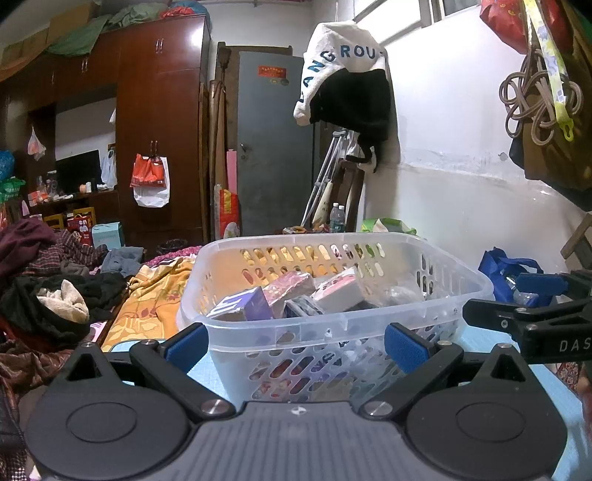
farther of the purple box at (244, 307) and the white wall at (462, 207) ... The white wall
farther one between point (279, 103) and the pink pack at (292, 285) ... Point (279, 103)
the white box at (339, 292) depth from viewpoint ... 0.26 meters
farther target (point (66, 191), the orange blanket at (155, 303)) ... Point (66, 191)
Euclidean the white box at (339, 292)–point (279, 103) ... 2.60 meters
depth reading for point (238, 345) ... 0.17 meters
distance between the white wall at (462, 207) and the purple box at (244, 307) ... 0.94 meters
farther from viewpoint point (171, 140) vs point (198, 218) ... Point (198, 218)
